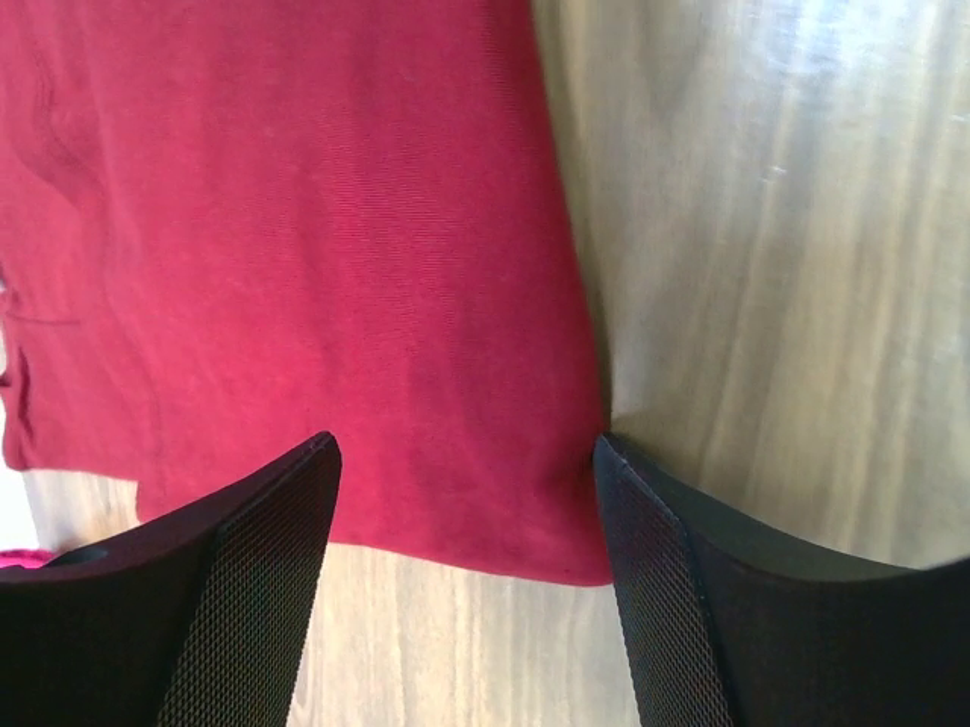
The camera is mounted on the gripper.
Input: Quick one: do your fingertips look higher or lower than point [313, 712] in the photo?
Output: higher
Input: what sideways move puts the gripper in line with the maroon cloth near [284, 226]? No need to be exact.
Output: 6 centimeters left
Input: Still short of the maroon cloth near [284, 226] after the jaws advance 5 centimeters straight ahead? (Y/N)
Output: Y
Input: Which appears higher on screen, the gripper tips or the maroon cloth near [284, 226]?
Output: the maroon cloth near [284, 226]
